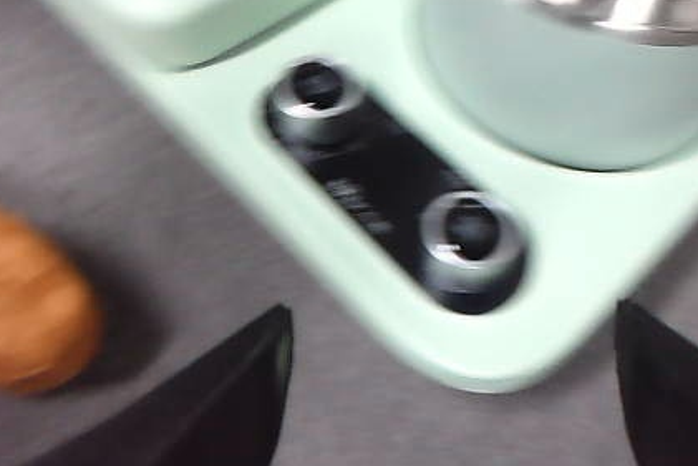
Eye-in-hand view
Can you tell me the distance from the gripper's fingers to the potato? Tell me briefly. The potato lies roughly 0.218 meters from the fingertips.
